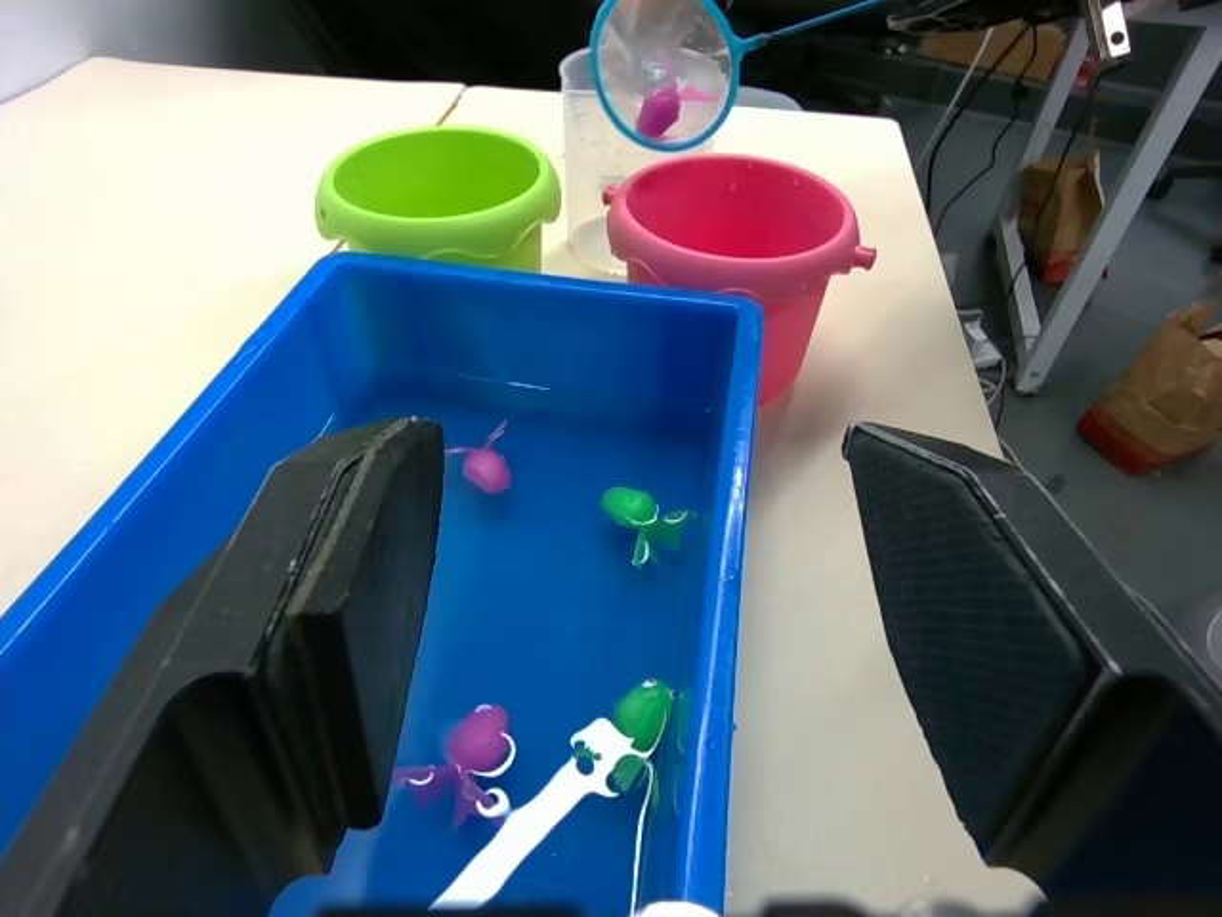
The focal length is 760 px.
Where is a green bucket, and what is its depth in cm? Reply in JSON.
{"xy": [468, 195], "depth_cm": 41.0}
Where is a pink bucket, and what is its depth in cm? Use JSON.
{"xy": [753, 228], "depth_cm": 38.6}
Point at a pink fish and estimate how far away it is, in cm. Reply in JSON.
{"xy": [485, 467], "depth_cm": 31.3}
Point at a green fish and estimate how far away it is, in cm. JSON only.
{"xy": [625, 505], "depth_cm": 30.0}
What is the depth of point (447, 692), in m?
0.249
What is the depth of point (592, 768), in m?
0.232
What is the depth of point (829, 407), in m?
0.383
